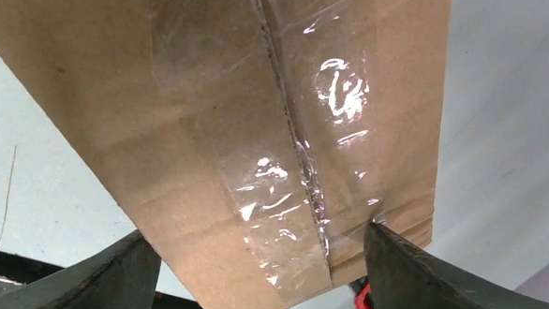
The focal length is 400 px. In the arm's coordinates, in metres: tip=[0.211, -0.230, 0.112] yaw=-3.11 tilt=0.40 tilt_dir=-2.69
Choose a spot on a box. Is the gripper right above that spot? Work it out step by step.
Box: at (233, 78)
Going straight down, the gripper lands at: (261, 232)
Gap right in the picture ≈ -0.011 m
Gap up in the picture ≈ 0.070 m
Picture right, in the arm's axes = (cos(yaw), sin(yaw)) = (cos(-3.11), sin(-3.11)) = (-1.000, -0.032)
Picture up, in the arm's axes = (-sin(yaw), cos(yaw)) = (0.032, -1.000)
Move = gap right × picture right + gap up × picture up = -0.011 × (-1.000, -0.032) + 0.070 × (0.032, -1.000) = (0.013, -0.070) m
New position = tip + move = (0.211, -0.230) + (0.013, -0.070) = (0.224, -0.300) m
Length of the move = √(0.013² + (-0.070)²) = 0.071 m
Lined up (within 0.02 m)? 0.071 ≥ 0.02, so no
